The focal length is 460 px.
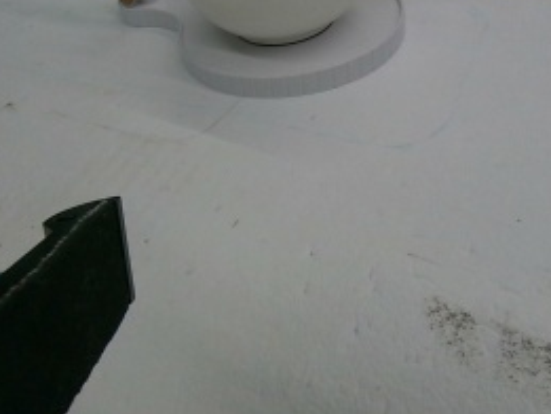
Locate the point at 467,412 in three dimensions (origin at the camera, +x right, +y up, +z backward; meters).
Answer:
(0.065, -0.070, -0.153)

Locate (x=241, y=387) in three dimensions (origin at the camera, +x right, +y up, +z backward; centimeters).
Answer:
(-1.2, -6.7, -17.3)

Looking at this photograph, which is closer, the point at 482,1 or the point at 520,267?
the point at 520,267

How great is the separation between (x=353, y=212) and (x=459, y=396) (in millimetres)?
93

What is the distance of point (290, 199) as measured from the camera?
232 millimetres

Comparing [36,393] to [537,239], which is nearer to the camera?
[36,393]

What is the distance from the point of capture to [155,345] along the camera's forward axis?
190 millimetres

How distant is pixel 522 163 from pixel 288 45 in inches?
6.66

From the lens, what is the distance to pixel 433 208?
0.703 feet

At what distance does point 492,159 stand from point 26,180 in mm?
262

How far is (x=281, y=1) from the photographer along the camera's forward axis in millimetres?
264

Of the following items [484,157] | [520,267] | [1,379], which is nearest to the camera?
[1,379]

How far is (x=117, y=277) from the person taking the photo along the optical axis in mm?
86

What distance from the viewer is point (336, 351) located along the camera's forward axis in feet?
0.576

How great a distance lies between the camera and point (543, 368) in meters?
0.159

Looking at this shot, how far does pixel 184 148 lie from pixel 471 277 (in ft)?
0.565

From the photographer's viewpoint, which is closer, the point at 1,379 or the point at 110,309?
the point at 1,379

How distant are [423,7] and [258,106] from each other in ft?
0.539

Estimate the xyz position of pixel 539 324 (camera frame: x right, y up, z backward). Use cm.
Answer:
(10.0, -4.4, -16.9)

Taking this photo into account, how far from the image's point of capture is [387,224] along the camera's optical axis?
0.212 meters

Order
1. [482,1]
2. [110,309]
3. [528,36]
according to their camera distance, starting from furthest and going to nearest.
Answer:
[482,1], [528,36], [110,309]

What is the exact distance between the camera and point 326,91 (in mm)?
290

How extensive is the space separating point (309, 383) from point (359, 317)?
33 millimetres
